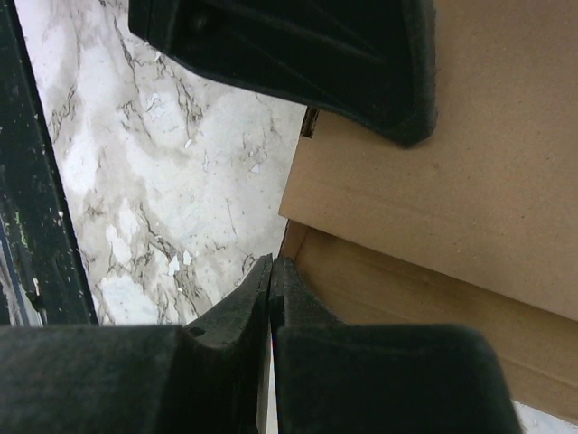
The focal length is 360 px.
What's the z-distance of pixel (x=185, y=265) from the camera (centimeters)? 21.3 cm.
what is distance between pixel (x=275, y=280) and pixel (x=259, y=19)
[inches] 2.9 in.
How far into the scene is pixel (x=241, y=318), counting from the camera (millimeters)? 82 mm.
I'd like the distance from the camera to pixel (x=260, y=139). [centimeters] 19.0 cm.
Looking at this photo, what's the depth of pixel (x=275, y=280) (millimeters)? 113 mm.
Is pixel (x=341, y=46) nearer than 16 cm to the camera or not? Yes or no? Yes.
